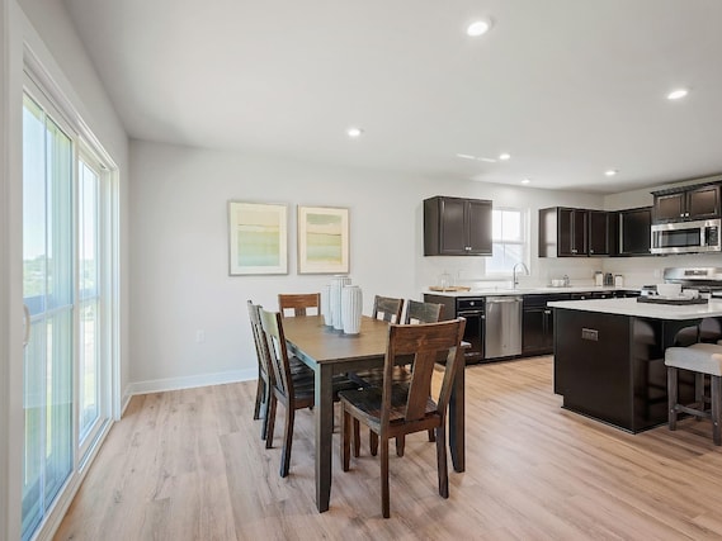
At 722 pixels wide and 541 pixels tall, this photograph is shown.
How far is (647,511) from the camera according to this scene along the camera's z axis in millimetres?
1998

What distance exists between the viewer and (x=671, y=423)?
9.72 feet

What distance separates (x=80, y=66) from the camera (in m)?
2.08

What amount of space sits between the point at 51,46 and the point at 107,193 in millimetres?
1622

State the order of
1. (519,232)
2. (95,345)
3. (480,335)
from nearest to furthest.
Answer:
(95,345) < (480,335) < (519,232)

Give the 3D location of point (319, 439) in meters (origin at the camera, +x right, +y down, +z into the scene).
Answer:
(-0.21, 0.84, 1.96)

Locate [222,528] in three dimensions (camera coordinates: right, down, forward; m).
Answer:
(-0.65, 1.21, 1.82)

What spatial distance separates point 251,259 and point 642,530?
3701mm

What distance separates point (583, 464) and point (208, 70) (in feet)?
11.1

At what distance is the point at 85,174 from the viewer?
2.60 meters

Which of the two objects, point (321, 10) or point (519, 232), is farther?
point (519, 232)

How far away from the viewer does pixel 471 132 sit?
367cm

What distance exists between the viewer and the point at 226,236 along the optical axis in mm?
4143

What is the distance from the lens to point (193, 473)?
7.56 feet

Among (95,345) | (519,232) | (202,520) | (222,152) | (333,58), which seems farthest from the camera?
(519,232)

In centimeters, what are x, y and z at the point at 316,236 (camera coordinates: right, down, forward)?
(-53, -40, 461)

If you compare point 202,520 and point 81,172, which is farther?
point 81,172

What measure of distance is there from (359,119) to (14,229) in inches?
104

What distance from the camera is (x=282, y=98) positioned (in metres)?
2.89

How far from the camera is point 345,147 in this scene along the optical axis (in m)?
4.08

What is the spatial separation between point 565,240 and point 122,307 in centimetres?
587

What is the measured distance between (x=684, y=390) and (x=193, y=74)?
14.2 feet

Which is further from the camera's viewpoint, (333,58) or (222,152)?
(222,152)
